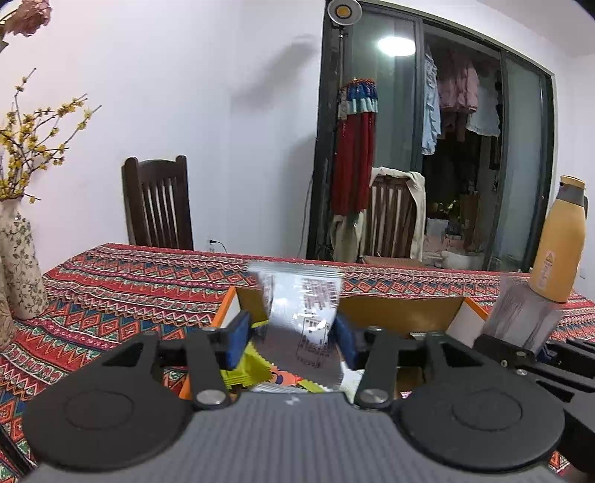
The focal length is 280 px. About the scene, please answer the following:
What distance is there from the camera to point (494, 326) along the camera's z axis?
0.154 m

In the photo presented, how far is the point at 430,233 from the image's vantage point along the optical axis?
3.472 m

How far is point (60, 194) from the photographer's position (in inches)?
17.82

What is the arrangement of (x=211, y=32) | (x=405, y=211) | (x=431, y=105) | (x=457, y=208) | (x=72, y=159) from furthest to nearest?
(x=457, y=208) > (x=431, y=105) > (x=405, y=211) > (x=211, y=32) > (x=72, y=159)

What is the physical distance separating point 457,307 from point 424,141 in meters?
2.292

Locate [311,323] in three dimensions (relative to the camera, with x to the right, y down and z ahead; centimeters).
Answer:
(0.9, 3.7, 13.5)

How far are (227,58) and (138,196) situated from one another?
121.4 cm

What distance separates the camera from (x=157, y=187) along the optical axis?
34.31 inches

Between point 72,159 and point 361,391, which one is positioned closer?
point 361,391

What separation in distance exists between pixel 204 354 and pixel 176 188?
42.86 inches

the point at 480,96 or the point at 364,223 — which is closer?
the point at 364,223

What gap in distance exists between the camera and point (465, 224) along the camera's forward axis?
3.387 meters

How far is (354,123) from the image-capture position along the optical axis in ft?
4.444

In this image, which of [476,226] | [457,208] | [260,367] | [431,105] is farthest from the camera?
[457,208]

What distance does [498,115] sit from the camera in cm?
215.8

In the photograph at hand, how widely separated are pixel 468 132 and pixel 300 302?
3850 mm

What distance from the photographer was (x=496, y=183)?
2792 mm

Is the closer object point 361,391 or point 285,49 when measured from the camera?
point 361,391

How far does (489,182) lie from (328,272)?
12.874ft

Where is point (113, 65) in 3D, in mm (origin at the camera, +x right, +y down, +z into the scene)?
(-493, -500, 517)

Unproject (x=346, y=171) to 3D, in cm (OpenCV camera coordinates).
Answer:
(27.9, -41.0, 144.2)

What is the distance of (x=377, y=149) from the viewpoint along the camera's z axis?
1910 mm

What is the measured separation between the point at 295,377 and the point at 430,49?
3.082 meters
